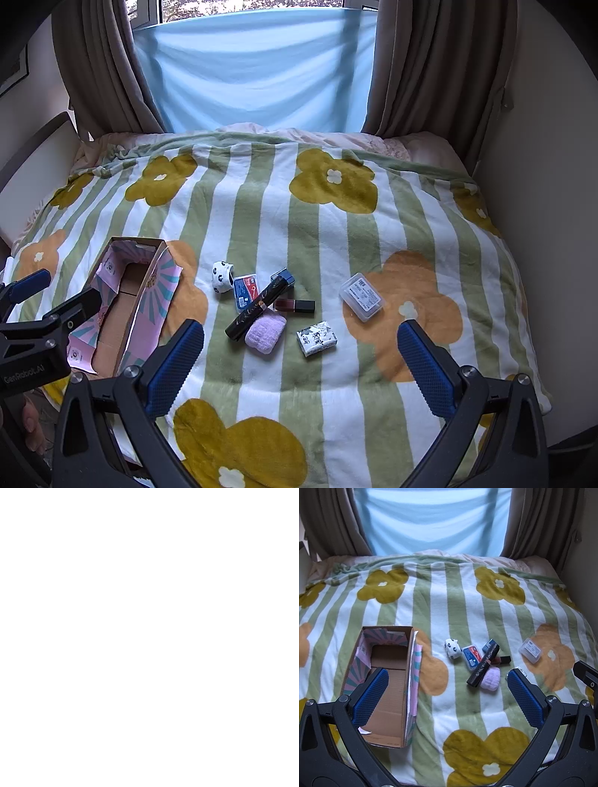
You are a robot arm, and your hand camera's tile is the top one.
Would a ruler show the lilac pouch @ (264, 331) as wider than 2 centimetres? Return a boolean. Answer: true
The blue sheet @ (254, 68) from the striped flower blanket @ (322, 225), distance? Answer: 80.7 centimetres
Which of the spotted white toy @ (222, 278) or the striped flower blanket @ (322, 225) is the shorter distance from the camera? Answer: the spotted white toy
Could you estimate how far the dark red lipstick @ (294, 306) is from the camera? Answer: 42.5 centimetres
